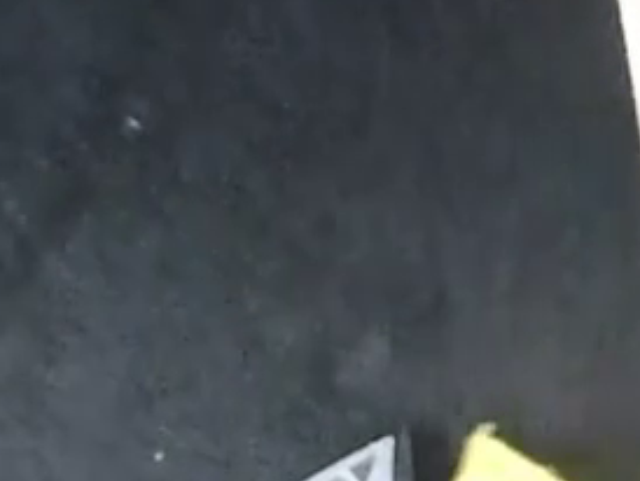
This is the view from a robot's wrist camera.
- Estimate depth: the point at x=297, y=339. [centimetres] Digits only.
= 16.3
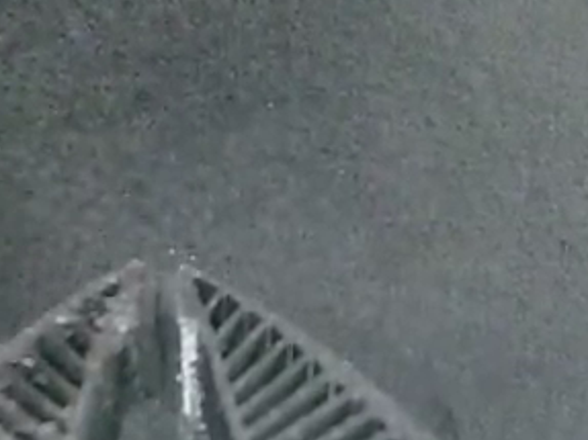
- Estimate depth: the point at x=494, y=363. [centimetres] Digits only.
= 23.9
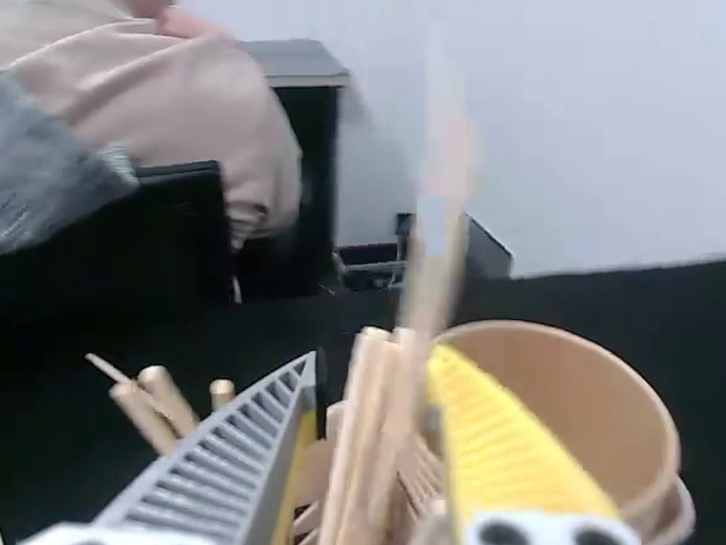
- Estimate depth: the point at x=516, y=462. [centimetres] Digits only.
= 9.3
